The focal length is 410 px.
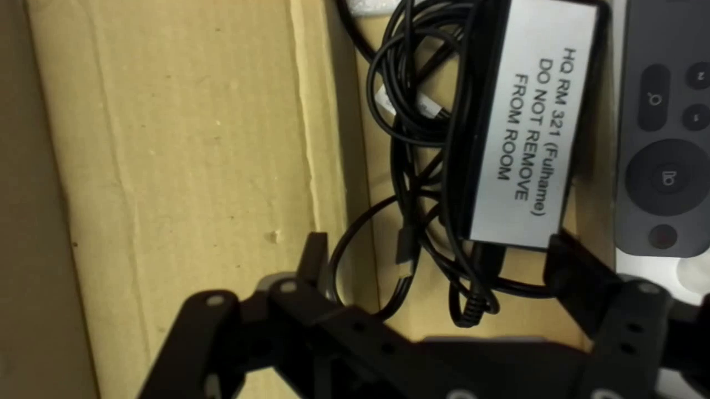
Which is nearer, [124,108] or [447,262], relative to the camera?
[124,108]

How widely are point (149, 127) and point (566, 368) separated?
172mm

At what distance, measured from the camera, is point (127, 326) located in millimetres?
190

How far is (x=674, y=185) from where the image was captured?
20.2 cm

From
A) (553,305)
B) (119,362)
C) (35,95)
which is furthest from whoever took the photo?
(553,305)

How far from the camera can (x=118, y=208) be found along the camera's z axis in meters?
0.178

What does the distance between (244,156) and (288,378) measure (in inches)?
4.17

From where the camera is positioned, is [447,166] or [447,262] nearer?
[447,166]

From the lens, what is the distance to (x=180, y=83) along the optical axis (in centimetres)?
17.4

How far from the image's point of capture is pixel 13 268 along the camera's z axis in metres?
0.158

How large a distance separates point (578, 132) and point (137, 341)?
0.216 metres

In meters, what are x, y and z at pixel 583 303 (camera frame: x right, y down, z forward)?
(0.074, 0.034, 0.133)

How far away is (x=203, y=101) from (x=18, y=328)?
0.117 meters

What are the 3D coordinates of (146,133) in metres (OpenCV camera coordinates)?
(-0.090, -0.029, 0.174)

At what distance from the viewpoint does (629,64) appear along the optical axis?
0.198 meters

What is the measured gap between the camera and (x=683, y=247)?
8.12 inches

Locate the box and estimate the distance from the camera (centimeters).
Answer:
(349, 167), 20.8 centimeters

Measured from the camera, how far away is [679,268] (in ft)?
0.698
